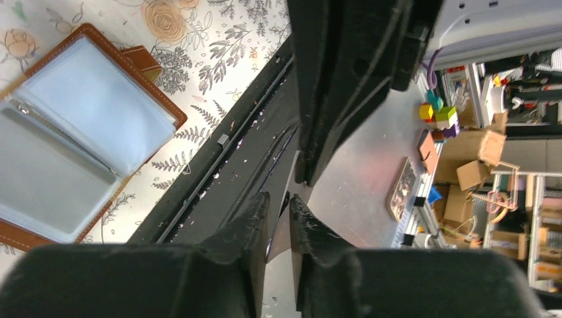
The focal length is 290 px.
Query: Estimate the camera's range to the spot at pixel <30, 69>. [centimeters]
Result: 19.9
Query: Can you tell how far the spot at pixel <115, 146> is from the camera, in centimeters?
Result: 23.3
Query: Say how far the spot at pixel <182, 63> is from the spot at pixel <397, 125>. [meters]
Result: 0.517
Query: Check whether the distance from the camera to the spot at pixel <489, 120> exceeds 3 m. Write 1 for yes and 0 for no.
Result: 0
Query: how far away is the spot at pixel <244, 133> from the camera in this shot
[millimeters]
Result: 347
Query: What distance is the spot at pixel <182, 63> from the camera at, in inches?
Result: 11.3
